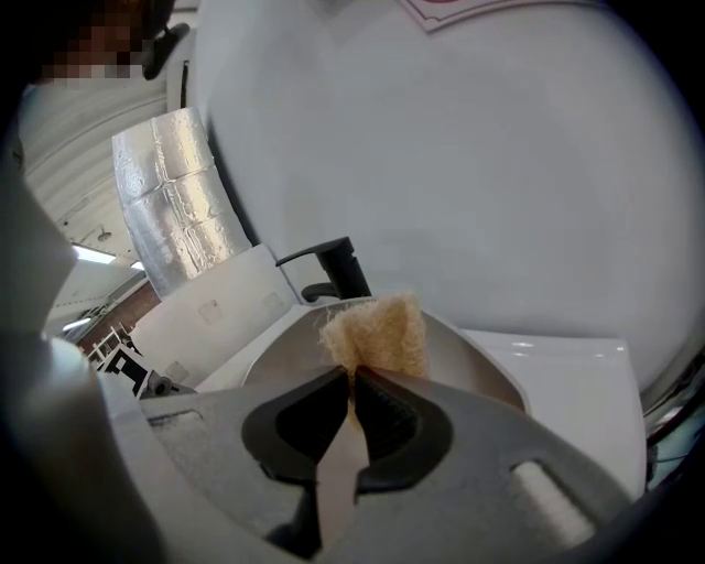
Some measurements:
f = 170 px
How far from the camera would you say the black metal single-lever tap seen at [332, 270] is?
approximately 18.4 cm
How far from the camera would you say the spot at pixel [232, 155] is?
approximately 37.9 cm
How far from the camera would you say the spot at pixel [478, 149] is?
approximately 11.6 cm
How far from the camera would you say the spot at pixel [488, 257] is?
approximately 16.4 cm
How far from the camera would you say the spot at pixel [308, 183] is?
approximately 27.9 cm
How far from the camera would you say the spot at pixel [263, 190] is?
approximately 37.3 cm
